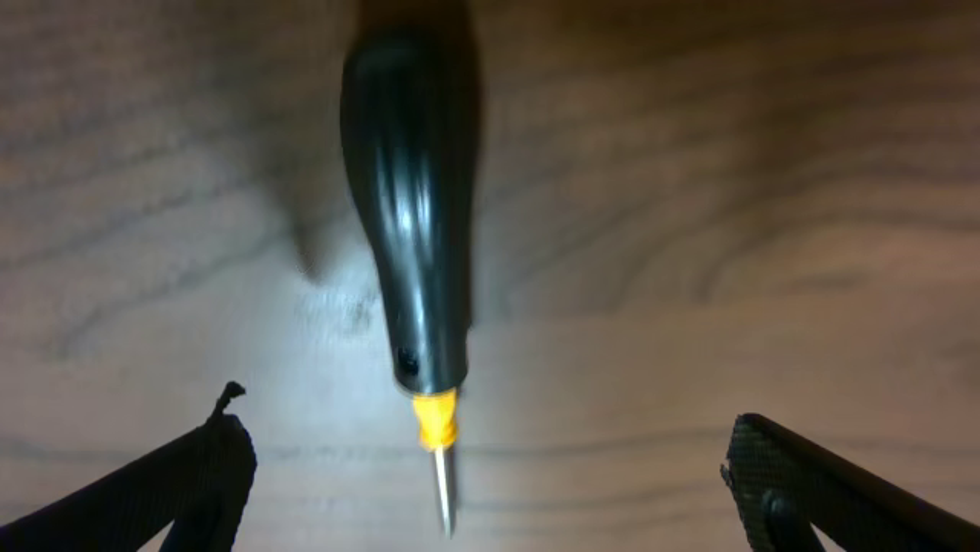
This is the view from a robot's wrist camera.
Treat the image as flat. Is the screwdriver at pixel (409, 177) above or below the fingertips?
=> above
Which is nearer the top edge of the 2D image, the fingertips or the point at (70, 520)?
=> the fingertips
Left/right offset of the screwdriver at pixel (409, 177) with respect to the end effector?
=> left by 13 millimetres
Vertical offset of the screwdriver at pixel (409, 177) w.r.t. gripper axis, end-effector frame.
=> up by 51 millimetres
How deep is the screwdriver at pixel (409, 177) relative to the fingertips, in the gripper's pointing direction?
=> 13 millimetres
